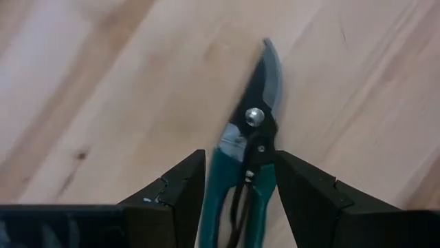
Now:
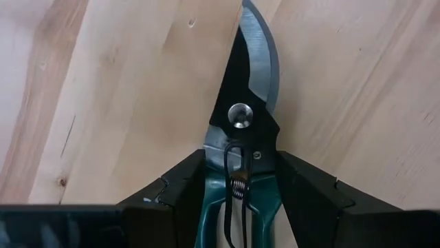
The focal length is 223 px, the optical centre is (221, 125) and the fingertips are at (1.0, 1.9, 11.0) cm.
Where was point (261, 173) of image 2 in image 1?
[263, 163]
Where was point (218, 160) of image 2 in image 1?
[230, 151]
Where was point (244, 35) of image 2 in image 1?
[264, 61]
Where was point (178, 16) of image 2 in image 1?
[217, 38]
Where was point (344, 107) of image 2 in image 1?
[330, 119]
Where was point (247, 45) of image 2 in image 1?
[266, 67]
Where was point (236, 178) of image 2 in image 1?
[246, 168]
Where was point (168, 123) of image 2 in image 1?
[190, 119]
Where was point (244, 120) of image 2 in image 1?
[256, 121]
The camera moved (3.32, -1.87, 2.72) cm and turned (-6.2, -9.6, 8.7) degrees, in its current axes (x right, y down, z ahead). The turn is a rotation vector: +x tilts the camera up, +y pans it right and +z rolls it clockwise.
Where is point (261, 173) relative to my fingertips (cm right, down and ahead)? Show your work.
In image 1: (263, 163)
Lens distortion: small
With the camera's turn undone = (263, 163) rotated by (6.2, 9.6, -8.7) degrees = (306, 130)
Disparity in x = 306 - 261 = 45 px
Pixels from centre = 306 - 221 = 85 px
Depth = (focal length × move right - pixels from centre × move ahead) / disparity = (223 × 3.32 - 85 × 2.72) / 45 = (740.36 - 231.2) / 45 = 509.16 / 45 = 11.3 cm
Right of the camera = (x - centre x) × depth / focal length = (261 - 221) × 11.3 / 223 = 2.0 cm
Down from the camera = (y - centre y) × depth / focal length = (173 - 125) × 11.3 / 223 = 2.4 cm
Offset = (right, down, depth) - fingertips = (2.0, 2.4, 11.3) - (1.0, 1.9, 11.0) = (1.0, 0.5, 0.3) cm
Would the fingertips close on that exact spot? yes
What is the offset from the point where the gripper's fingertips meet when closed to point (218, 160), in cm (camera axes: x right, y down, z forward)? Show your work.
In image 1: (230, 151)
Lens distortion: small
With the camera's turn undone = (230, 151) rotated by (6.2, 9.6, -8.7) degrees = (270, 123)
Disparity in x = 270 - 218 = 52 px
Pixels from centre = 270 - 221 = 49 px
Depth = (focal length × move right - pixels from centre × move ahead) / disparity = (223 × 3.32 - 49 × 2.72) / 52 = (740.36 - 133.28) / 52 = 607.08 / 52 = 11.7 cm
Right of the camera = (x - centre x) × depth / focal length = (218 - 221) × 11.7 / 223 = -0.2 cm
Down from the camera = (y - centre y) × depth / focal length = (160 - 125) × 11.7 / 223 = 1.8 cm
Offset = (right, down, depth) - fingertips = (-0.2, 1.8, 11.7) - (1.0, 1.9, 11.0) = (-1.2, -0.1, 0.7) cm
Would the fingertips close on that exact spot? maybe
